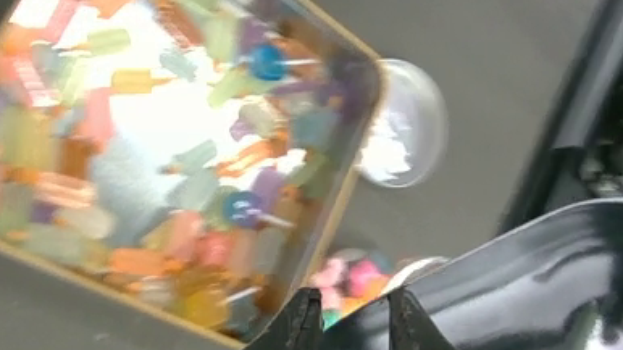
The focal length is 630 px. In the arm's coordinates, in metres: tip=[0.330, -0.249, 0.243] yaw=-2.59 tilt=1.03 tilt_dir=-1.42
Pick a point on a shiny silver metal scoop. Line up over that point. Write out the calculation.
Shiny silver metal scoop: pixel (612, 310)
Going straight down, the gripper lands at: (134, 272)
Gap right in the picture: about 0.048 m
Gap up in the picture: about 0.000 m
Picture right, in the arm's axes = (cos(yaw), sin(yaw)) = (cos(-2.59), sin(-2.59)) = (-0.852, -0.524)
Picture up, in the arm's axes = (-sin(yaw), cos(yaw)) = (0.524, -0.852)
Move = gap right * picture right + gap up * picture up = 0.048 * (-0.852, -0.524) + 0.000 * (0.524, -0.852) = (-0.041, -0.025) m
Goal = tip + move = (0.330, -0.249) + (-0.041, -0.025) = (0.289, -0.274) m
Distance to move = sqrt((-0.041)^2 + (-0.025)^2) = 0.048 m
Lined up before moving (within 0.02 m)? 0.048 >= 0.02, so no
